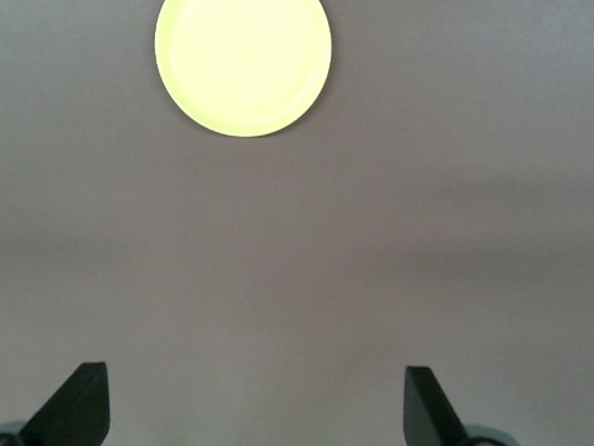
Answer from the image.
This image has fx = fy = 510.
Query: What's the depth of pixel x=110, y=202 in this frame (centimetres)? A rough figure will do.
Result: Roughly 59cm.
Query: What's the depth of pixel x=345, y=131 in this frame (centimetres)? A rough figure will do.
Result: About 56cm.
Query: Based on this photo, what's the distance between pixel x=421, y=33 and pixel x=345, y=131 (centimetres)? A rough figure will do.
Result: Roughly 13cm in a straight line.
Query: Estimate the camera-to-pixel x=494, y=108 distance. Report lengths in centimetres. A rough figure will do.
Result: 56cm, roughly.
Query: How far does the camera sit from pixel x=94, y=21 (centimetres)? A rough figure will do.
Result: Around 53cm.
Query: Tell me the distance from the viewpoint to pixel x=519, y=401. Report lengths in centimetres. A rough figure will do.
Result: 67cm or so.
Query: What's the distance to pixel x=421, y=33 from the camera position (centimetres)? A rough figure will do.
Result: Around 53cm.
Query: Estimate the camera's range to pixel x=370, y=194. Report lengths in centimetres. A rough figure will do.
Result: Close to 58cm.
